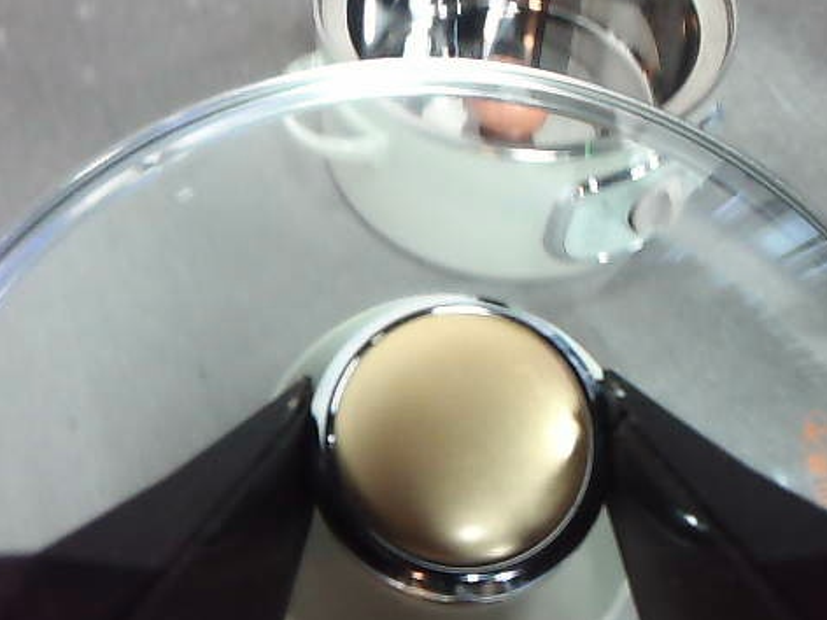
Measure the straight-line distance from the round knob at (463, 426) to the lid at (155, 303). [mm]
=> 422
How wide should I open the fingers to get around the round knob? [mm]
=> 34
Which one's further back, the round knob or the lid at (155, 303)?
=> lid
